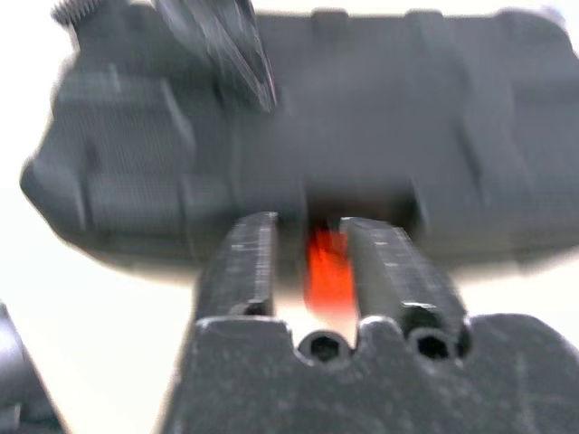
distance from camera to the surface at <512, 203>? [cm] The camera is 13.0 centimeters from the surface at <512, 203>.
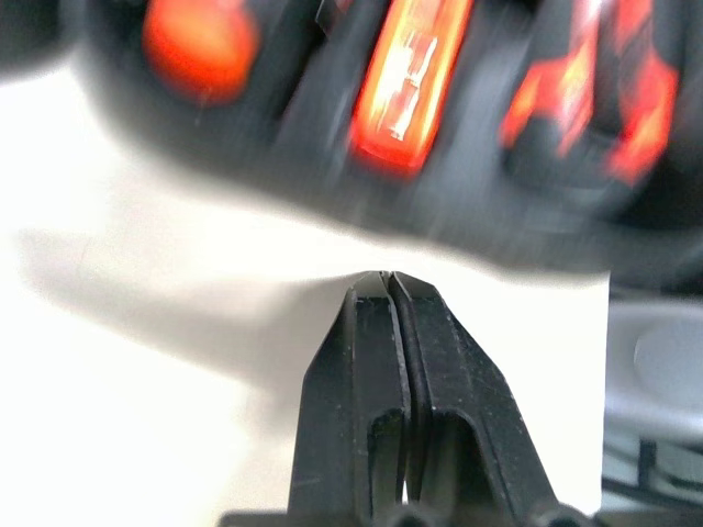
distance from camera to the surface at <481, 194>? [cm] The camera is 10.7 centimeters from the surface at <481, 194>.
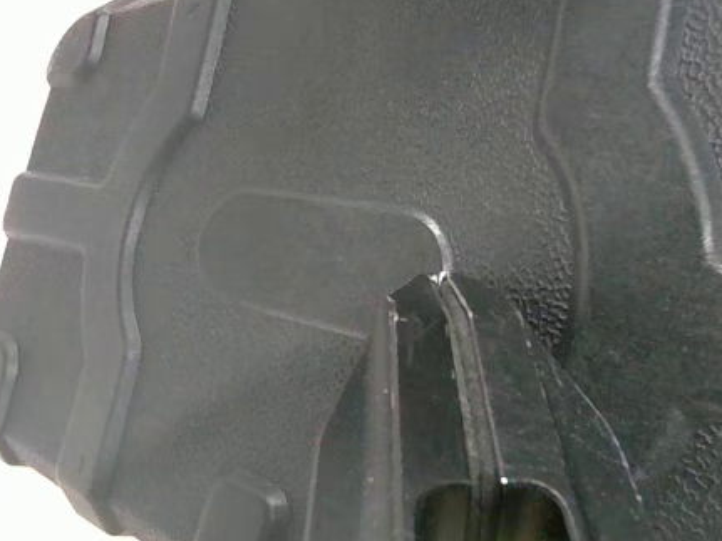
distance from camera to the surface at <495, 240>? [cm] The camera is 10.9 centimeters from the surface at <495, 240>.
